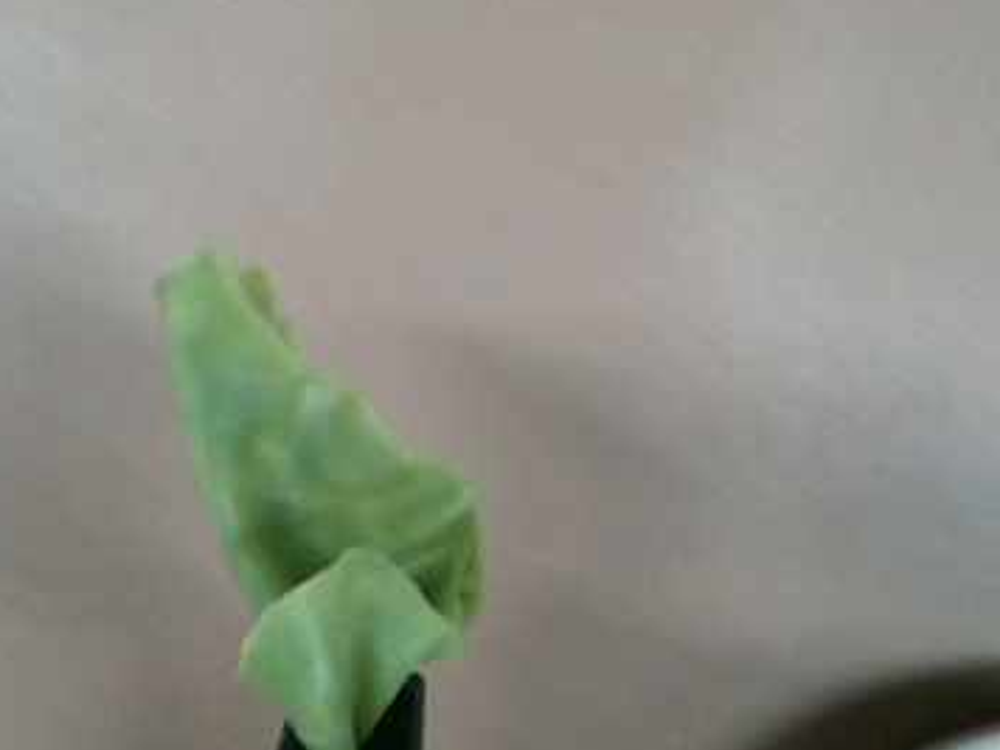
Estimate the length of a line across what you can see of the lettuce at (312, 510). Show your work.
Physical size ≈ 3.4 cm
Opposite edges: (216, 533), (462, 476)
Apparent size = √((462 − 216)² + (533 − 476)²) = 253 px
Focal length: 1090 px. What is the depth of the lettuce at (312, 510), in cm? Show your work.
Distance = focal length × physical size / apparent size = 1090 × 3.4 / 253 = 14.6 cm
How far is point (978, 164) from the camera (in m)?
0.240
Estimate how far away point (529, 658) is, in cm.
24.6
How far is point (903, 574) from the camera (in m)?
0.248
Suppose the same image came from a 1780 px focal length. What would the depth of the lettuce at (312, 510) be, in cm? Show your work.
Distance = focal length × physical size / apparent size = 1780 × 3.4 / 253 = 23.9 cm
